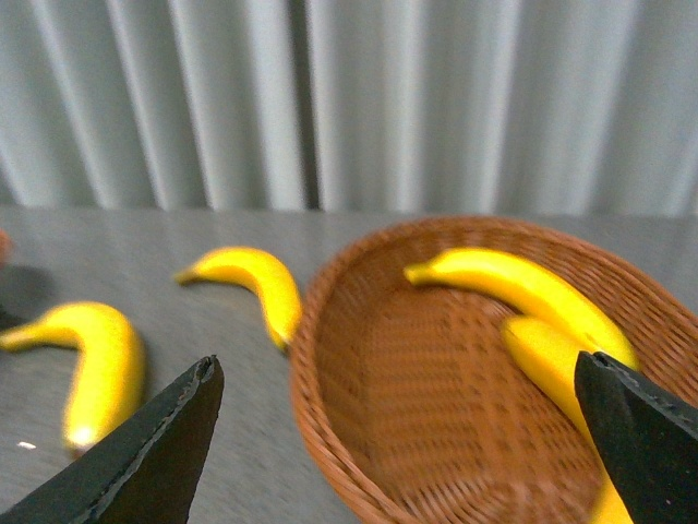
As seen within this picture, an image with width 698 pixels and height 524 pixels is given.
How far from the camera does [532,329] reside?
31.2cm

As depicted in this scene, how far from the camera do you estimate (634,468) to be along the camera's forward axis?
3.24 inches

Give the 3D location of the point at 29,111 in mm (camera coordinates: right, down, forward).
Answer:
(-473, -230, 636)

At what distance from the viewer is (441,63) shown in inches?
22.10

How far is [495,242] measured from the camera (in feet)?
1.362

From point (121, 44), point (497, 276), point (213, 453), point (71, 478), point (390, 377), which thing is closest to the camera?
point (71, 478)

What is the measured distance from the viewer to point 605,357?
93 mm

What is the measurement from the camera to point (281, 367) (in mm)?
345

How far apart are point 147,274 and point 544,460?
1.412ft

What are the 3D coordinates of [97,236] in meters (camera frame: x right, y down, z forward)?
(-0.344, -0.042, 0.588)

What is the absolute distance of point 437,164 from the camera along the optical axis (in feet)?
2.072

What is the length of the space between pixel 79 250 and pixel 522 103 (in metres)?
0.611

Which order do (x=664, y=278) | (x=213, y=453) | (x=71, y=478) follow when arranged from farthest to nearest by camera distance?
(x=664, y=278)
(x=213, y=453)
(x=71, y=478)

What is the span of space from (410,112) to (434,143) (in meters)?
0.062

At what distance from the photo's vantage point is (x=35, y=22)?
0.583 m

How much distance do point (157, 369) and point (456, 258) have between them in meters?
0.275

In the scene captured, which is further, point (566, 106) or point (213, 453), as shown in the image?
point (566, 106)

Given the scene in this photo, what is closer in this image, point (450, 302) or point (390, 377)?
point (390, 377)

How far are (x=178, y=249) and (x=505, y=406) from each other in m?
0.426

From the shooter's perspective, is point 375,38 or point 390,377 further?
point 375,38

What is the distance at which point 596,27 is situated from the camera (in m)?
0.522

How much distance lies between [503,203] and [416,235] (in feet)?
0.936

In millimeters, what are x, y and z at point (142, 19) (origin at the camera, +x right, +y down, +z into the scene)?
(-269, -322, 557)
